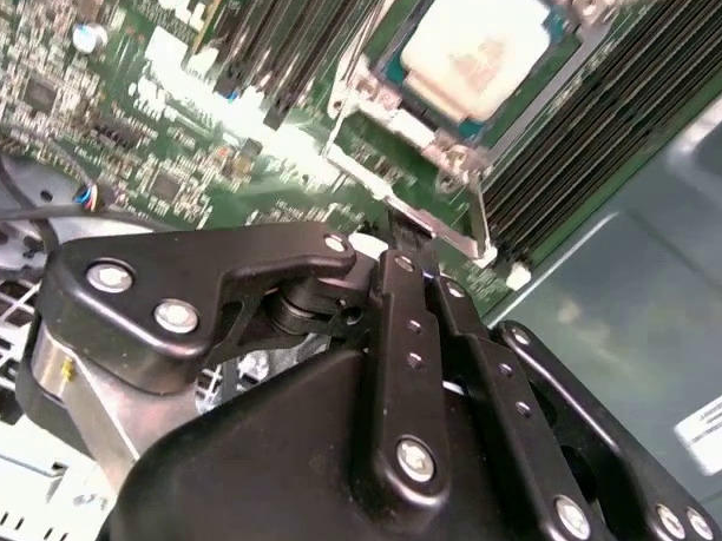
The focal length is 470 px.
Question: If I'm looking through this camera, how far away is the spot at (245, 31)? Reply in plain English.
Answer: I'd estimate 169 millimetres.

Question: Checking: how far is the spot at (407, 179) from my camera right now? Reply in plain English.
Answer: The camera is 203 millimetres from the spot at (407, 179).

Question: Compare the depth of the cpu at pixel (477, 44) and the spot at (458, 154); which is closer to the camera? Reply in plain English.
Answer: It's the cpu at pixel (477, 44).

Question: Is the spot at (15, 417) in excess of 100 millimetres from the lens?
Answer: yes

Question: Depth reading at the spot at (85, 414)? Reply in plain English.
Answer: Roughly 69 millimetres.

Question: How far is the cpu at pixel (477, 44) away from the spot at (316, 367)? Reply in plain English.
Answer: Just about 140 millimetres.

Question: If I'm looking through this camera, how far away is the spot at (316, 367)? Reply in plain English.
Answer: About 81 millimetres.

